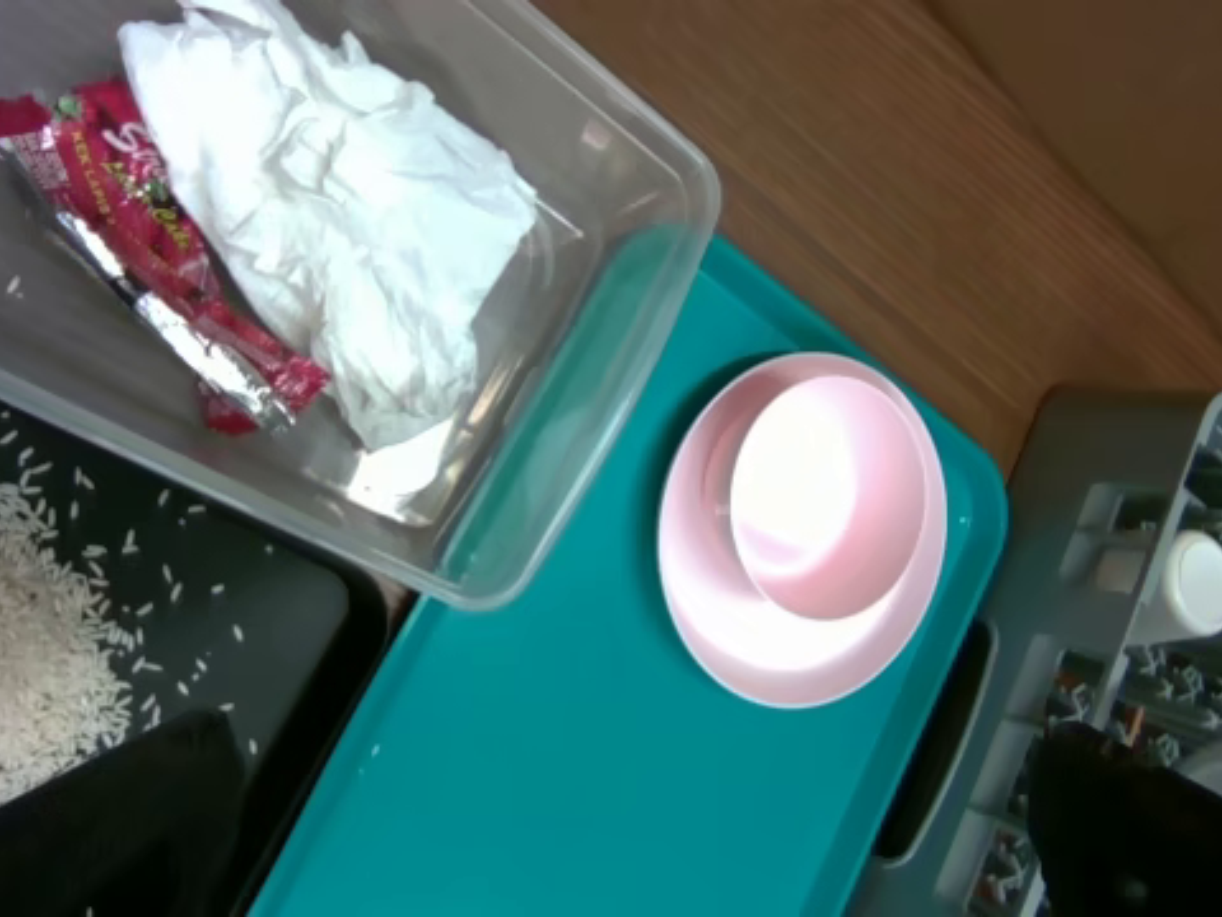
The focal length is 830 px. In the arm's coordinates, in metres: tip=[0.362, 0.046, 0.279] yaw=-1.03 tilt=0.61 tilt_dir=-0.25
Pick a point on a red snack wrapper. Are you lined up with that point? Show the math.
Red snack wrapper: at (80, 138)
Going straight down, the gripper lands at: (356, 532)
Gap right in the picture ≈ -0.085 m
Gap up in the picture ≈ 0.132 m
Picture right, in the arm's axes = (cos(yaw), sin(yaw)) = (cos(-1.03), sin(-1.03)) = (0.515, -0.857)
Picture up, in the arm's axes = (-sin(yaw), cos(yaw)) = (0.857, 0.515)
Move = gap right × picture right + gap up × picture up = -0.085 × (0.515, -0.857) + 0.132 × (0.857, 0.515) = (0.069, 0.141) m
Target = tip + move = (0.362, 0.046) + (0.069, 0.141) = (0.431, 0.187) m
Length of the move = √(0.069² + 0.141²) = 0.157 m
Lined up (within 0.02 m)? 0.157 ≥ 0.02, so no
